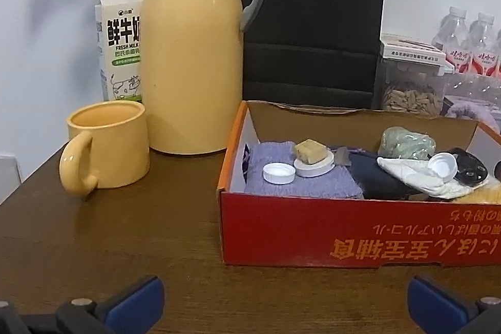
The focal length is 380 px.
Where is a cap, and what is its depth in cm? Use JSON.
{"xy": [278, 173], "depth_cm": 34.6}
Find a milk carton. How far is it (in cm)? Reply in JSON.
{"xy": [119, 9], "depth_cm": 47.6}
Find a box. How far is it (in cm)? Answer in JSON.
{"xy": [262, 229], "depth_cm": 28.5}
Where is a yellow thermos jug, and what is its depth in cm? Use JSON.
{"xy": [196, 21], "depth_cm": 40.8}
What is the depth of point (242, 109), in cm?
42.9
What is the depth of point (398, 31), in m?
0.65
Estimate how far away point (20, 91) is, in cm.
70.3
